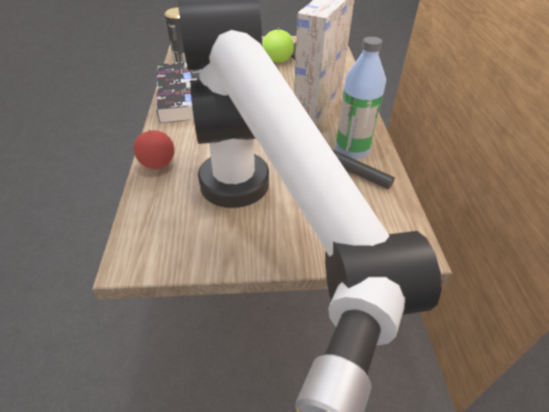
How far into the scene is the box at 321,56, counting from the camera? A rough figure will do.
70 centimeters
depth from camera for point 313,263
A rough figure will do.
58 centimeters
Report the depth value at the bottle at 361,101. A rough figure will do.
67 centimeters
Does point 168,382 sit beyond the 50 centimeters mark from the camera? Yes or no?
yes
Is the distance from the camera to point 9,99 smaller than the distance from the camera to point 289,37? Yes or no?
no
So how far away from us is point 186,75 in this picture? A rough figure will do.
92 centimeters
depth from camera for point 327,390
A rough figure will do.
32 centimeters
